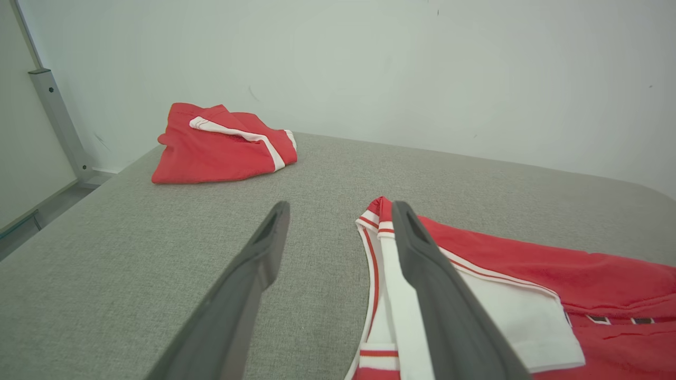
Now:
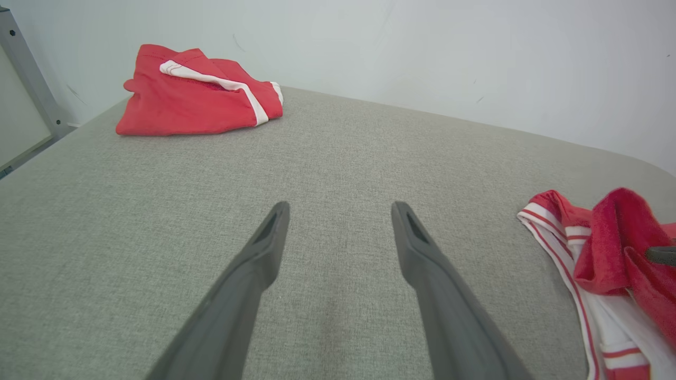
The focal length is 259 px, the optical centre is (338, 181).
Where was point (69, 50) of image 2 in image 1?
[99, 103]
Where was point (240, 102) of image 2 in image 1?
[260, 152]
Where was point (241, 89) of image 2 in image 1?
[261, 141]
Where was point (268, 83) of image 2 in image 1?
[282, 131]
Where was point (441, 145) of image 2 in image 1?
[441, 182]
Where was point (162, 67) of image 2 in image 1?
[192, 123]
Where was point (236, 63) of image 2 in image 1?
[254, 115]
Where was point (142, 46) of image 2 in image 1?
[174, 104]
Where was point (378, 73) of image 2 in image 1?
[380, 115]
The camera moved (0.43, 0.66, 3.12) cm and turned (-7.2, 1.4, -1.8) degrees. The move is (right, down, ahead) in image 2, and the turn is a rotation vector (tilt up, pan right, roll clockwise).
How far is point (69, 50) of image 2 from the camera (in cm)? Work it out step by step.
In image 1: (99, 103)
Lens distortion: too large to triangulate
Depth by eye: about 56.6 cm
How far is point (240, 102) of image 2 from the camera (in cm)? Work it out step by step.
In image 1: (260, 152)
Lens distortion: small
With the camera's turn undone = (260, 152) rotated by (7.2, -1.4, 1.8) degrees = (253, 115)
Disparity in x = 253 - 240 = 13 px
Pixels from centre = 253 - 338 = -85 px
Depth = (focal length * move right - pixels from centre * move ahead) / disparity = (259 * 0.43 - (-85) * 3.12) / 13 = (111.37 - (-265.2)) / 13 = 376.57 / 13 = 29.0 cm
